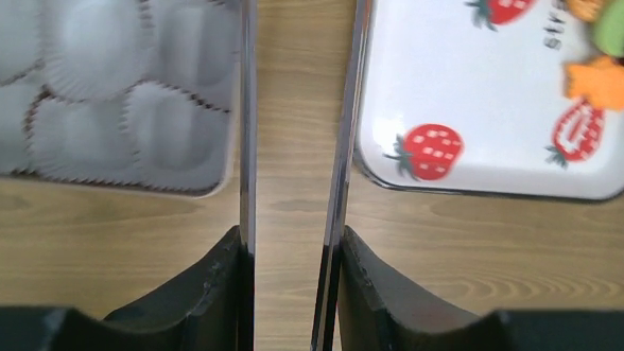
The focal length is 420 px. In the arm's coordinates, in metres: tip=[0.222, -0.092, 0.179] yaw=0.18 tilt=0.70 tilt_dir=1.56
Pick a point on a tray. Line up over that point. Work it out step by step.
Tray: at (98, 76)
Where the gripper would land: (258, 165)
Offset right in the picture ≈ -0.102 m
Offset up in the picture ≈ 0.063 m
Picture right, in the arm's axes = (cos(yaw), sin(yaw)) = (cos(0.18), sin(0.18)) = (0.984, 0.179)
Picture up, in the arm's axes = (-sin(yaw), cos(yaw)) = (-0.179, 0.984)
Move = offset right * picture right + offset up * picture up = -0.102 * (0.984, 0.179) + 0.063 * (-0.179, 0.984) = (-0.112, 0.044) m
Goal = tip + move = (0.222, -0.092) + (-0.112, 0.044) = (0.110, -0.048) m
Length of the move = sqrt((-0.112)^2 + 0.044^2) = 0.120 m
Lined up before moving (within 0.02 m)? 0.120 >= 0.02, so no
